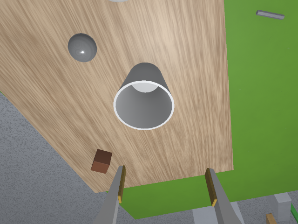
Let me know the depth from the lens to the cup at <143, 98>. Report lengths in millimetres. 320
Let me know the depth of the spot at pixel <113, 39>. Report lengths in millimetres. 280
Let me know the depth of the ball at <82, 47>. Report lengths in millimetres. 250
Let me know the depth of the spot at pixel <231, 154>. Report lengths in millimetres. 439
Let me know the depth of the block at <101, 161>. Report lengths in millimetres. 409
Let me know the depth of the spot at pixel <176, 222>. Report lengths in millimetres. 2233
